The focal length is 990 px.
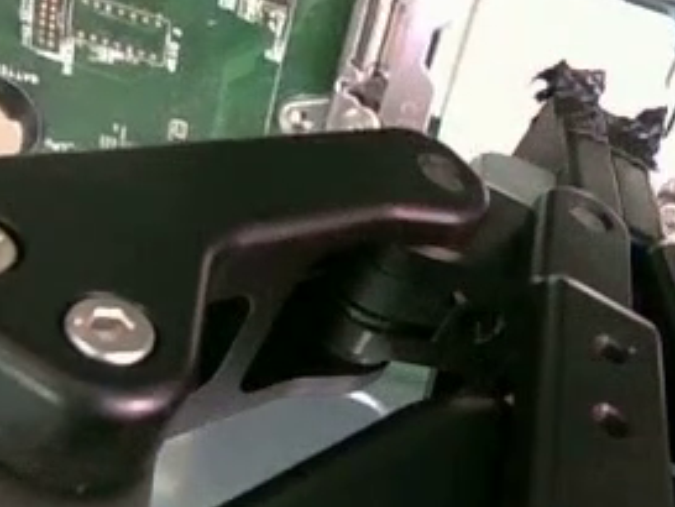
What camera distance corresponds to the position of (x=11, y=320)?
0.241ft

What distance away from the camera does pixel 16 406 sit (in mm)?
72

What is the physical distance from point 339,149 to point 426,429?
37 mm

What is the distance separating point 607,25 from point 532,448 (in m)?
0.125

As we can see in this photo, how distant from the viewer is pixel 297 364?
106 millimetres

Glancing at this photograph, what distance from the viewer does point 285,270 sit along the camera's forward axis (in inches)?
3.82

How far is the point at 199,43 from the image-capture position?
20.8 cm

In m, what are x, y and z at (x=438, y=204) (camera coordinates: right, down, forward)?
(0.011, -0.005, 0.107)

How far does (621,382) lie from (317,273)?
0.118 ft

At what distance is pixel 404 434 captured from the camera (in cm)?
8.2

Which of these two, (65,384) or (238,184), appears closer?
(65,384)

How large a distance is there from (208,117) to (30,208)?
0.136 m

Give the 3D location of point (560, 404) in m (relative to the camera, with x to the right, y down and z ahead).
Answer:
(0.018, 0.012, 0.079)

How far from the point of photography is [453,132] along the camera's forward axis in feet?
0.652

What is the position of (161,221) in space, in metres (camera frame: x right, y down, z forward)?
(-0.015, -0.003, 0.088)

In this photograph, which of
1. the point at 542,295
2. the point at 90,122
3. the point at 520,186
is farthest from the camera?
the point at 90,122

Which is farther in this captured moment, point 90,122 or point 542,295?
point 90,122

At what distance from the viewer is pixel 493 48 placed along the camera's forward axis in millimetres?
187

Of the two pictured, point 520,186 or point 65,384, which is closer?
point 65,384

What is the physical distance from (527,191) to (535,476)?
6.4 cm

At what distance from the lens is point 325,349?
0.357 feet

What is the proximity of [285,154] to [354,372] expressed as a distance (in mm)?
25

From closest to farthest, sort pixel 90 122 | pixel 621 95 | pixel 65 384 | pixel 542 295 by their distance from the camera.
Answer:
pixel 65 384
pixel 542 295
pixel 621 95
pixel 90 122
